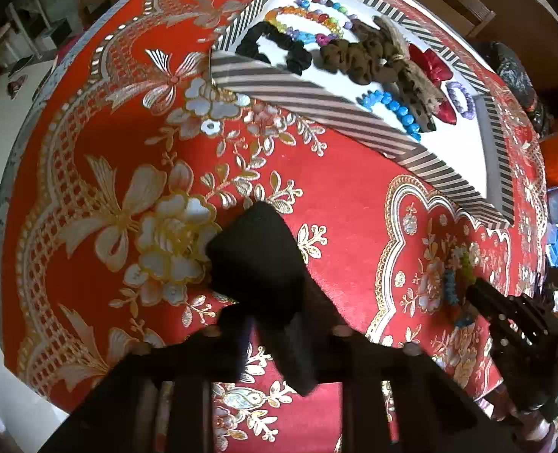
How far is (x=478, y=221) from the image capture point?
0.19m

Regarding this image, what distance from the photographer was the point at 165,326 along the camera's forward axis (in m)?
0.12

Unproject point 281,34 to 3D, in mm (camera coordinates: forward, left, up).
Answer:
(148, -2, 163)

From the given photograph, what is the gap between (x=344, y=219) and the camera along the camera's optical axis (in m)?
0.15

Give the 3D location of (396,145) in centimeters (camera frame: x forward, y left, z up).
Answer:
(14.3, -8.4, 5.7)

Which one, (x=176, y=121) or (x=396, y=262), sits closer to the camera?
(x=176, y=121)

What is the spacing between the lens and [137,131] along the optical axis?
12.5cm

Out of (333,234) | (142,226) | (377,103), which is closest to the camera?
(142,226)

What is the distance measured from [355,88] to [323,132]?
61 mm

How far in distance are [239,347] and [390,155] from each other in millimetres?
164

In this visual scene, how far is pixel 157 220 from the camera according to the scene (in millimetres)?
124

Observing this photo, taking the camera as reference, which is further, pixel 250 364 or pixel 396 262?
pixel 396 262

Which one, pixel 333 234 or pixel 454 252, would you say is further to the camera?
pixel 454 252

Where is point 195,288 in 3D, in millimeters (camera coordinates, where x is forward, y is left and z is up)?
(125, 48, -36)

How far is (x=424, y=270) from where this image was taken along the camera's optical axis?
0.540 feet

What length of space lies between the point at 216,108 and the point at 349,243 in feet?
0.42

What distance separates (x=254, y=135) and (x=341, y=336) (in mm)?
126

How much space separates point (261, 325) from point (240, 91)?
14.7 centimetres

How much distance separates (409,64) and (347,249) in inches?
6.92

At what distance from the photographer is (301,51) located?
0.491 ft

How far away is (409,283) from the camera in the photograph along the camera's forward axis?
159 millimetres

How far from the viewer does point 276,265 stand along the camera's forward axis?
0.11 m

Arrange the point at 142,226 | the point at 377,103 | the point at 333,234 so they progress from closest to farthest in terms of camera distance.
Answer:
1. the point at 142,226
2. the point at 333,234
3. the point at 377,103
